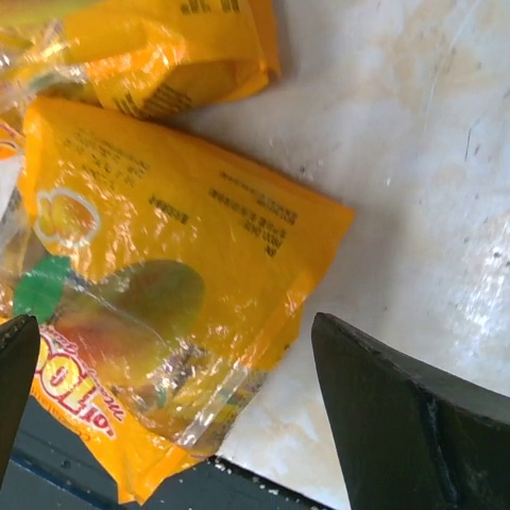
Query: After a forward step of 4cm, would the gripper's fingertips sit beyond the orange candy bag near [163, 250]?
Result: yes
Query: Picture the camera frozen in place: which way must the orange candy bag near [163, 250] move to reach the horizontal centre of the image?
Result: right
